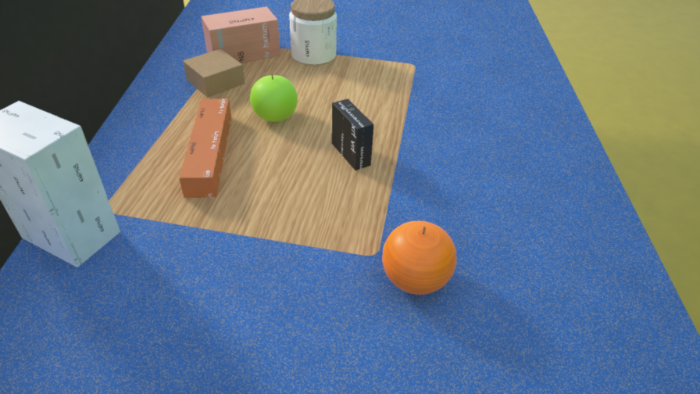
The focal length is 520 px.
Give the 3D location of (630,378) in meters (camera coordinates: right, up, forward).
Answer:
(0.286, -0.185, 0.534)

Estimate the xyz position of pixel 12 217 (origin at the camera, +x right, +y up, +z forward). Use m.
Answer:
(-0.400, -0.025, 0.620)

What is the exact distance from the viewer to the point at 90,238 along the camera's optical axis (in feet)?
2.026

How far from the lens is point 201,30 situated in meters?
1.089

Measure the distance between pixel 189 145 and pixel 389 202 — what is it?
0.293m

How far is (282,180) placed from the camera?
74.3 centimetres

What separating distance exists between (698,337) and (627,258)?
0.386 feet

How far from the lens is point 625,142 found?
2.017 m

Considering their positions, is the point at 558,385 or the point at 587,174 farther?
the point at 587,174

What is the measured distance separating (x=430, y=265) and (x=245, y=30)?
0.614m

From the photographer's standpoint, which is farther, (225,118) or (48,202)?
(225,118)

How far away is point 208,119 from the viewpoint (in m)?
0.787

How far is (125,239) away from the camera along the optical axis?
0.651 m

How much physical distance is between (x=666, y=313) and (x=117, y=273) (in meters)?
0.634

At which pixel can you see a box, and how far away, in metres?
[52,184], 0.545 metres

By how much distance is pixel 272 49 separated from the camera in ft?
3.281

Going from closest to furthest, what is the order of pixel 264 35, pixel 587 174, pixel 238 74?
pixel 587 174 → pixel 238 74 → pixel 264 35

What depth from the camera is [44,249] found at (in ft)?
2.078

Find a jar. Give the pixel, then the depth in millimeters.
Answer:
(313, 31), 941 millimeters
